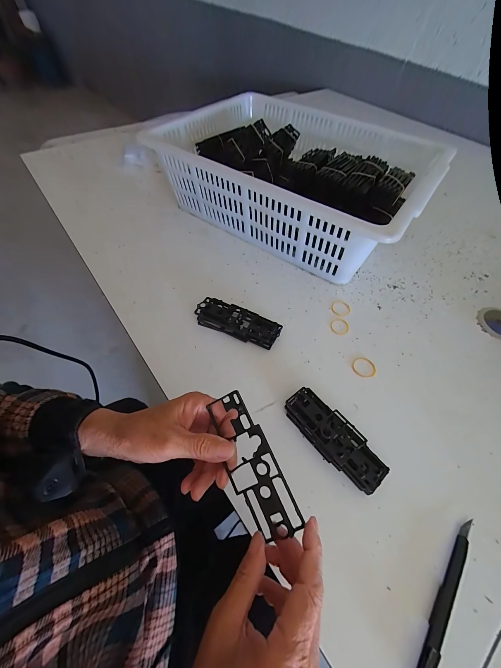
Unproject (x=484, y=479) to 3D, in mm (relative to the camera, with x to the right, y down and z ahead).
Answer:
(267, 167, 297)

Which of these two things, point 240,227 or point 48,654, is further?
point 240,227

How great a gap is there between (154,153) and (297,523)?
30.26 inches

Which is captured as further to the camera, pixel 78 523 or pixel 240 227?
pixel 240 227

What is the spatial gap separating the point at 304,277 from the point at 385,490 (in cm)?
33.7

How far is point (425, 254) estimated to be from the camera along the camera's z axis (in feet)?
1.733

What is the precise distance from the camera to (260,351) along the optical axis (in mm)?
380

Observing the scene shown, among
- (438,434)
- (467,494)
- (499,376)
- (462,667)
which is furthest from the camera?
(499,376)

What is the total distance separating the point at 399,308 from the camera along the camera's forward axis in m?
0.445

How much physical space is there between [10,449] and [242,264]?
15.84 inches

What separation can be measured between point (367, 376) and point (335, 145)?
1.751 feet

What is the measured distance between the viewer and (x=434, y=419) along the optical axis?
0.336 meters

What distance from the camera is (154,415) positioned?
0.771 feet

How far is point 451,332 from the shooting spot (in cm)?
41.8

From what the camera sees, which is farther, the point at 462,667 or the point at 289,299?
the point at 289,299

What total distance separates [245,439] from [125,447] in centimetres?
10.3

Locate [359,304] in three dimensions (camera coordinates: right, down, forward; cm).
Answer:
(18.7, -5.0, 44.5)

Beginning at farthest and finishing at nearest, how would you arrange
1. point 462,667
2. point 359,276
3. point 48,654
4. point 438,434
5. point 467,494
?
point 359,276
point 438,434
point 467,494
point 462,667
point 48,654

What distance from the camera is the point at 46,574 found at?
7.12 inches

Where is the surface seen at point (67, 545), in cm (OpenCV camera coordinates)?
(-14.1, 16.3, 20.0)

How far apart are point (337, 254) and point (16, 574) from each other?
468mm

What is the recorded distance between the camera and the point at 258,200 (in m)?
0.422

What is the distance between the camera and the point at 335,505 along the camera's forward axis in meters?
0.277
